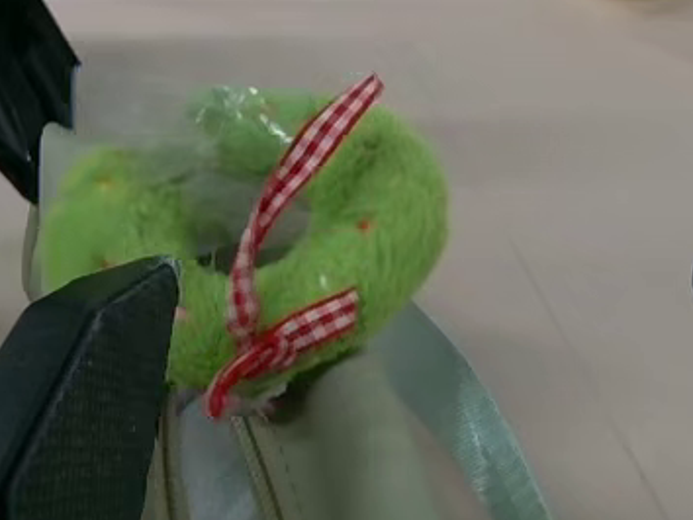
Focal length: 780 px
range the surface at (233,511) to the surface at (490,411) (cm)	14.0
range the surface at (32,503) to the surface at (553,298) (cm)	30.2
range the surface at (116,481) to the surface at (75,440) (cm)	1.3
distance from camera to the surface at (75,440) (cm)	7.0
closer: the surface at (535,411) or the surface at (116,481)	surface at (116,481)
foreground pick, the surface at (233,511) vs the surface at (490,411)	surface at (233,511)
